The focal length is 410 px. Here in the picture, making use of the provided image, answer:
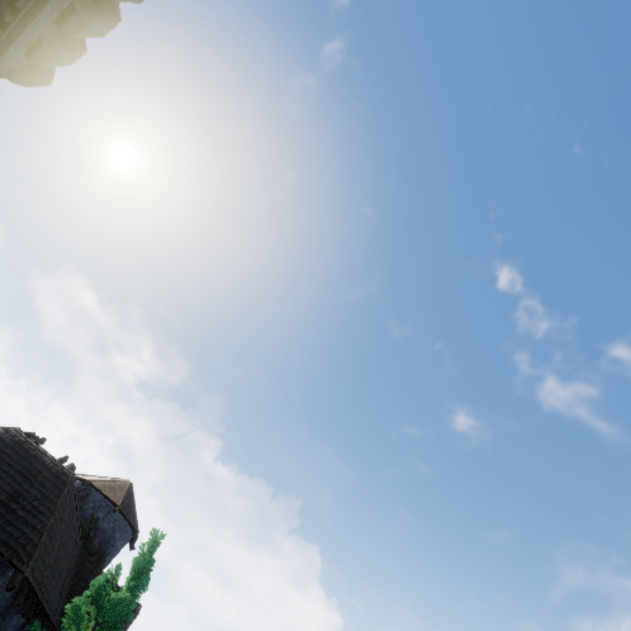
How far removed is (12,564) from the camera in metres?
10.8

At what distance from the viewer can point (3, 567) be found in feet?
36.3

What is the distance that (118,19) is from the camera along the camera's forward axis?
50.2ft

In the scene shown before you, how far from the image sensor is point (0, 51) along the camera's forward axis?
49.7ft

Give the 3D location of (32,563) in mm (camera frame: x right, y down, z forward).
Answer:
(-8323, 7339, 11127)

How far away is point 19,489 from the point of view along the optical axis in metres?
12.9

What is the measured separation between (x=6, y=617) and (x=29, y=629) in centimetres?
97

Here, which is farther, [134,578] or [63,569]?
[63,569]

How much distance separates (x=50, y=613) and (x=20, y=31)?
22.3 meters

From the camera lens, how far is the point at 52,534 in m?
13.3

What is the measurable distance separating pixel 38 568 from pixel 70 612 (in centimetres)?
195

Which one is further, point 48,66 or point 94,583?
point 48,66

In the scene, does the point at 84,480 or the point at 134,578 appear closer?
the point at 134,578

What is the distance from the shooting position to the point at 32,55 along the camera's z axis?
15.8 meters

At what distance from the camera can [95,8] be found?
14.6 meters

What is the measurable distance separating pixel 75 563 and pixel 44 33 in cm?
2419

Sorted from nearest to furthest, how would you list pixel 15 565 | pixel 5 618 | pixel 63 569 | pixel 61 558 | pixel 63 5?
pixel 15 565, pixel 5 618, pixel 63 5, pixel 61 558, pixel 63 569

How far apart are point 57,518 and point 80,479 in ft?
40.7

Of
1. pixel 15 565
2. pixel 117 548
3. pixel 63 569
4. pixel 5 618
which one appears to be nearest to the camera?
pixel 15 565

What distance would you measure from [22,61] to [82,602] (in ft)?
67.9

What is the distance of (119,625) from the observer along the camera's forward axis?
13806mm

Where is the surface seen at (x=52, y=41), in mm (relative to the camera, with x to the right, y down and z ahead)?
(-10020, -10308, 15616)

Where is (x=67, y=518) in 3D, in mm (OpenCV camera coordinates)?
(-10087, 8365, 15584)
